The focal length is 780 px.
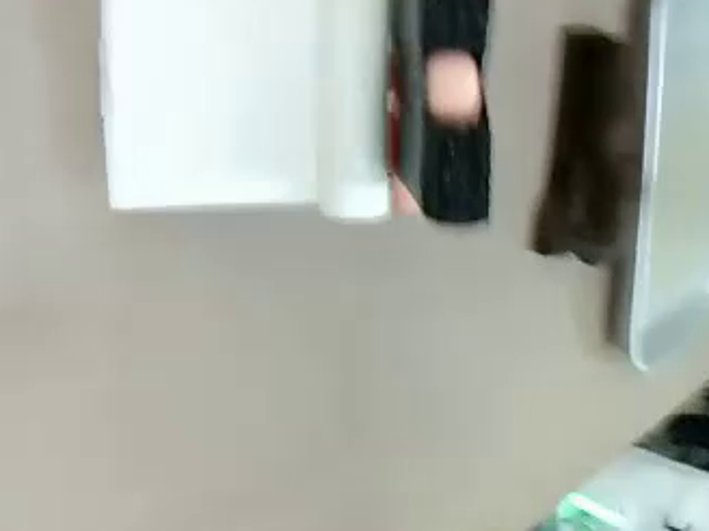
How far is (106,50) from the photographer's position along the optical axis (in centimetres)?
29.3

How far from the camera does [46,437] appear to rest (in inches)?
12.04

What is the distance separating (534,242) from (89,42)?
0.345m

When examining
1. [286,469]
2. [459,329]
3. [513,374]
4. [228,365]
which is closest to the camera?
[228,365]

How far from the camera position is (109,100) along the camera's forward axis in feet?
0.978

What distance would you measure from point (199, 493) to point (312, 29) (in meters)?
0.223

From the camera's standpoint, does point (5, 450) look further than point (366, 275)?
No

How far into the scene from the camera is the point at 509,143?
0.495m

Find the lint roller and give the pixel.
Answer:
(403, 83)

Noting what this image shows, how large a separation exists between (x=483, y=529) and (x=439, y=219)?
0.407m

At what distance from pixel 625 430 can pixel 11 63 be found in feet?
2.116

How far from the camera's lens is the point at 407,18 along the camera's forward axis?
0.237 metres

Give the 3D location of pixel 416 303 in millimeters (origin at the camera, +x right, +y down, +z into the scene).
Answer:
(36, 22, 460)

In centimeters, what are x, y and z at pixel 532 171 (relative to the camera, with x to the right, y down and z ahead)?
(11.9, -6.5, 52.0)

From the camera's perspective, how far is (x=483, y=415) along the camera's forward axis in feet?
1.755

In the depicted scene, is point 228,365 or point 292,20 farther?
point 228,365

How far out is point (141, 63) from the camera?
0.964 feet

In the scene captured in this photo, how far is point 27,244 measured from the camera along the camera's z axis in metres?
0.288
